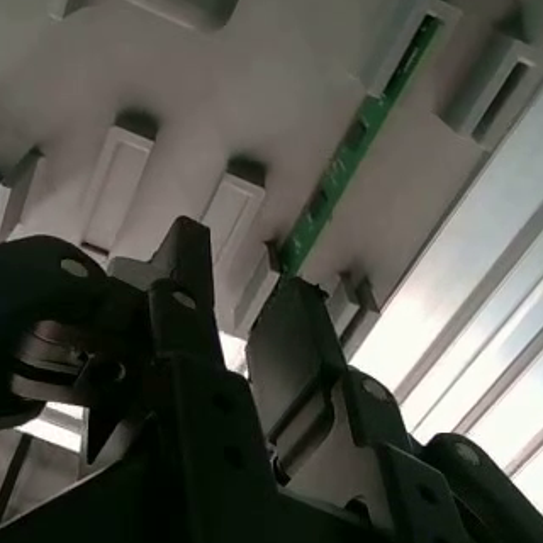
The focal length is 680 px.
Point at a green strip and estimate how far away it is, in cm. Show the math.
Pixel: (375, 107)
Endpoints: (282, 271), (430, 15)
Span in pixels = √((430 − 282)² + (271 − 15)²) = 296 px
True span ≈ 10.6 cm
Distance from the camera = focal length × true span ÷ span in pixels = 680 × 10.6 ÷ 296 = 24.4 cm
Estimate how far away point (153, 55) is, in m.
0.249
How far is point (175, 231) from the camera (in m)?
0.152
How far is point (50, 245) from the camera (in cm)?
11.6
